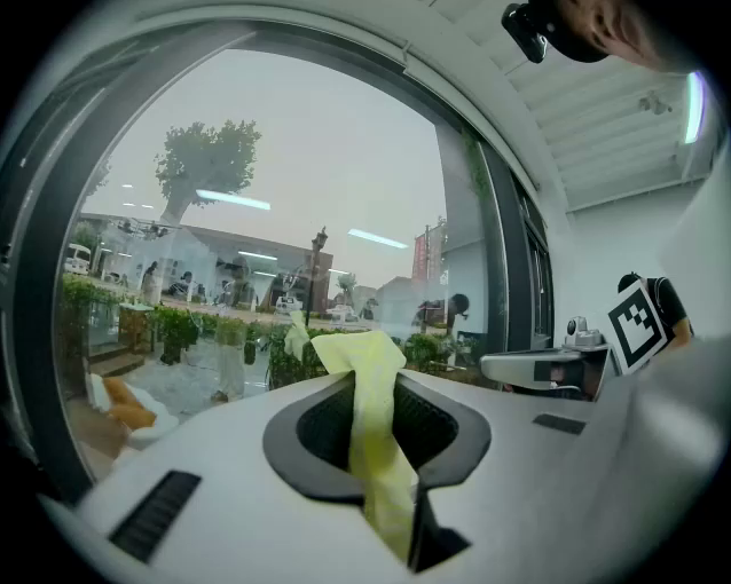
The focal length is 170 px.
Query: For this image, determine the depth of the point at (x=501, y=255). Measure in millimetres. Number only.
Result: 779
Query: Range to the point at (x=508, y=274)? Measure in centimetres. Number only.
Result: 73.8
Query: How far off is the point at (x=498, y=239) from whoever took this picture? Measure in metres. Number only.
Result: 0.795
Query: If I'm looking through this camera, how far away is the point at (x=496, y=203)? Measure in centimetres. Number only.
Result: 80.6
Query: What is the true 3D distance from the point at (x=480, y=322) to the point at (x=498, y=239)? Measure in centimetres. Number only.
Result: 47.3
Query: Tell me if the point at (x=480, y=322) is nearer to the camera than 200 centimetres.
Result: yes
